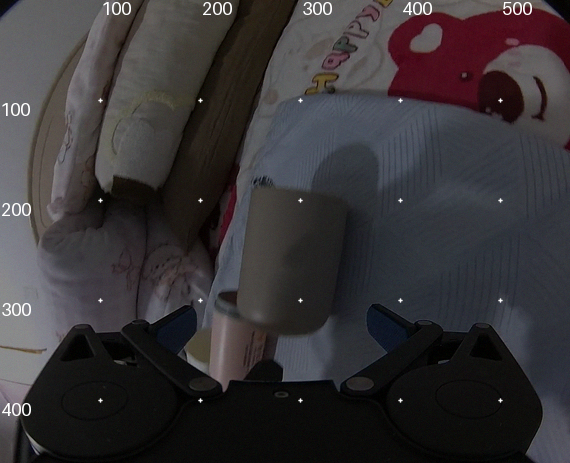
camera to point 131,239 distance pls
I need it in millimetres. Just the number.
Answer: 430
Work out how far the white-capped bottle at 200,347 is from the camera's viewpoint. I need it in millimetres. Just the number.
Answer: 338
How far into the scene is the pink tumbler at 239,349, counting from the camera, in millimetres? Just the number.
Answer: 258
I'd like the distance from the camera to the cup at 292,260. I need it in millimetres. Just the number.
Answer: 173
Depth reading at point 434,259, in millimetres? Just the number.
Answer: 146
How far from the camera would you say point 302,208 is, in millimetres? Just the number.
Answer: 168
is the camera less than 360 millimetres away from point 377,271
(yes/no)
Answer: Yes.
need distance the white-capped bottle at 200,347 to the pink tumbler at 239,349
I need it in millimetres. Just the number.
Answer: 112
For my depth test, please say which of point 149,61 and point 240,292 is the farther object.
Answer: point 149,61
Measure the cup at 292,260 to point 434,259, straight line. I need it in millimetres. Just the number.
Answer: 92
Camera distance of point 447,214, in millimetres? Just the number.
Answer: 141
